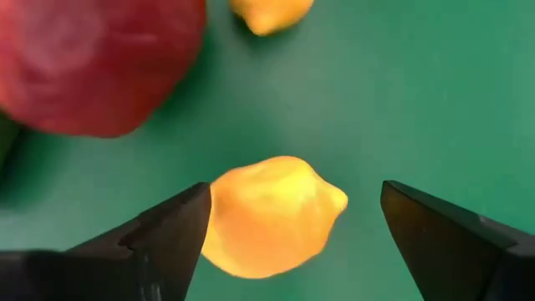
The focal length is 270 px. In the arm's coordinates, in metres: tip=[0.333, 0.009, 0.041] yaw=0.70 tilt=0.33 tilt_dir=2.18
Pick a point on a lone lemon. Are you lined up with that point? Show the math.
Lone lemon: at (269, 215)
Going straight down, the gripper lands at: (288, 191)
Error right in the image ≈ -0.008 m
Error up in the image ≈ -0.011 m
Image right, in the arm's axes = (cos(yaw), sin(yaw)) = (cos(0.70), sin(0.70)) = (0.765, 0.644)
Image up, in the arm's axes = (-sin(yaw), cos(yaw)) = (-0.644, 0.765)
Move = error right × image right + error up × image up = -0.008 × (0.765, 0.644) + (-0.011) × (-0.644, 0.765) = (0.001, -0.014) m
Goal = tip + move = (0.333, 0.009) + (0.001, -0.014) = (0.334, -0.005) m
Distance to move = √(0.001² + (-0.014)²) = 0.014 m
Lined up (within 0.02 m)? 0.014 < 0.02, so yes
